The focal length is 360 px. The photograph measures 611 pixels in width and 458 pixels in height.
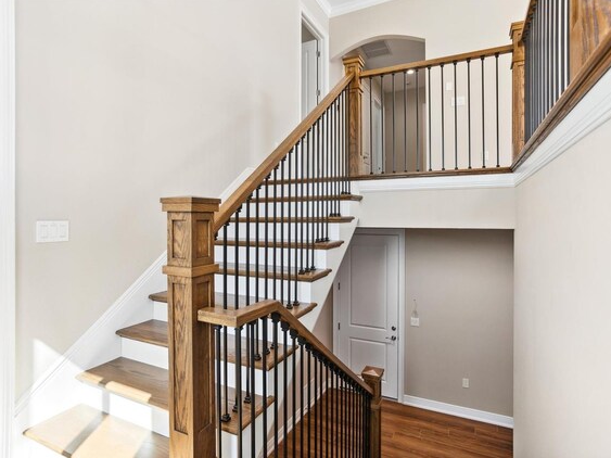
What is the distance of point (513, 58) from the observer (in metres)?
2.51

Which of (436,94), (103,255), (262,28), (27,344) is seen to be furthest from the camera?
(436,94)

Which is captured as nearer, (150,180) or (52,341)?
(52,341)

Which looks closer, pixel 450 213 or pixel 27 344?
pixel 27 344

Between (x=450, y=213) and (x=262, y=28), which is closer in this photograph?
(x=450, y=213)

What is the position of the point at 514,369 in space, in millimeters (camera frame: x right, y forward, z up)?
(1518, 2628, -1017)

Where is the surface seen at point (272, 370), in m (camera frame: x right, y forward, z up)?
(-0.16, 1.79, -0.70)

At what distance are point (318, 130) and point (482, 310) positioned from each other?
10.2ft

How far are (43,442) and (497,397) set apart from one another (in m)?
4.40

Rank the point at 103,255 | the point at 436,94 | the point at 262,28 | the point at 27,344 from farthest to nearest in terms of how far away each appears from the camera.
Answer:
1. the point at 436,94
2. the point at 262,28
3. the point at 103,255
4. the point at 27,344

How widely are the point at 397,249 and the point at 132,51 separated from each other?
3594mm

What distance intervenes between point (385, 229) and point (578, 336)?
364 cm

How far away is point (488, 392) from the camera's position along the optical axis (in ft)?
14.0

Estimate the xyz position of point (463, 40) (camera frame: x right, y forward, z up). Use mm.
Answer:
(1830, 4188, 2173)

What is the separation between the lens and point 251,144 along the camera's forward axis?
354 centimetres

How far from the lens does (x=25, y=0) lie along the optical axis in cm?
174

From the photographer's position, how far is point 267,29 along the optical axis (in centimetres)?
374

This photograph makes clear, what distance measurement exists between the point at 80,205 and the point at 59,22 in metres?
0.96

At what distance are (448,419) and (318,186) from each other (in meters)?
3.54

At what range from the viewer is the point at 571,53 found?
1108 mm

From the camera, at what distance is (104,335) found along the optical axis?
83.6 inches

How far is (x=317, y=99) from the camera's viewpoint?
5023 mm

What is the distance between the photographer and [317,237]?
2.53 meters
